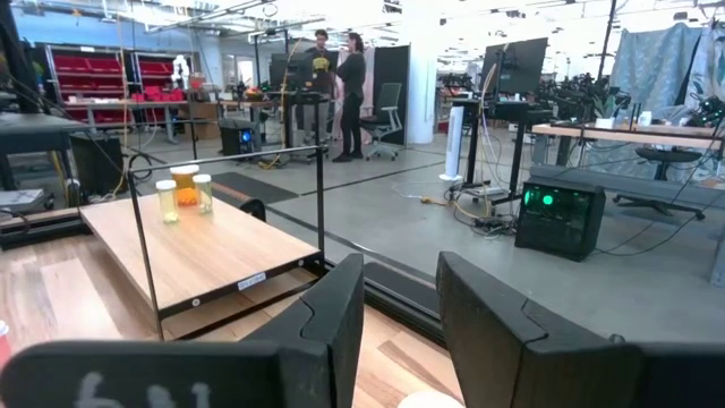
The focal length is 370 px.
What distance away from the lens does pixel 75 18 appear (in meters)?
4.12

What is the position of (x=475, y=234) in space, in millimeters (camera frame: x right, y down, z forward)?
(859, 216, 2922)

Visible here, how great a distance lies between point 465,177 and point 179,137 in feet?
12.15

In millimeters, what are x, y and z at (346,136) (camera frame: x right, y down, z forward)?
(-272, -923, 4857)

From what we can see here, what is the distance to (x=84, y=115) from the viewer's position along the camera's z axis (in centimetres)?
423.1

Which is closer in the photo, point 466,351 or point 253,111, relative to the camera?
point 466,351

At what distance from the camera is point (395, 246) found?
2659 mm

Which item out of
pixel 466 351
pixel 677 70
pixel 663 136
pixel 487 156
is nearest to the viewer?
pixel 466 351

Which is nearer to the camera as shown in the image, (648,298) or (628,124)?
(648,298)

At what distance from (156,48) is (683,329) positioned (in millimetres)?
5683

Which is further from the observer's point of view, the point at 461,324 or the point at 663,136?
the point at 663,136

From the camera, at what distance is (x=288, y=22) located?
193.16 inches

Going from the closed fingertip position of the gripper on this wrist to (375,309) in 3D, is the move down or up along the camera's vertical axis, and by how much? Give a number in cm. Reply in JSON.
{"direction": "down", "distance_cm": 10.3}

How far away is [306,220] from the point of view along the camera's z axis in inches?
115.34

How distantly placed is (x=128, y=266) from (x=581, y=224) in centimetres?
260.5

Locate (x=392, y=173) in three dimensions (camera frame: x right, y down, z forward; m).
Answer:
(0.320, -0.408, 4.598)

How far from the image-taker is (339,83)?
4.55m

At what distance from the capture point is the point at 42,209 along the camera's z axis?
74.8 centimetres

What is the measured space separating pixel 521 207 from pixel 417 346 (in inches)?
98.62

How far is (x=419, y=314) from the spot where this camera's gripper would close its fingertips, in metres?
0.31

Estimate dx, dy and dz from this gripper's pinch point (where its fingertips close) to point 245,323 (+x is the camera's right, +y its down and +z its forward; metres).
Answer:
(-0.145, 0.110, 0.296)

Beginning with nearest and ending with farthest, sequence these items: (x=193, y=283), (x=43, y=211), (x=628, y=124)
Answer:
(x=193, y=283), (x=43, y=211), (x=628, y=124)

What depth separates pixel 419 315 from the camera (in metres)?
0.40

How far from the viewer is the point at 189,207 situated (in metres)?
0.62

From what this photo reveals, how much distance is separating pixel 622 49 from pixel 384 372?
4.21 meters

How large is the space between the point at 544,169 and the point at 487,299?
2997 millimetres

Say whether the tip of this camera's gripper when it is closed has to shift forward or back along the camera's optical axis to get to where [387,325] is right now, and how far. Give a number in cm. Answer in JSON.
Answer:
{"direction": "forward", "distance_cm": 29.8}
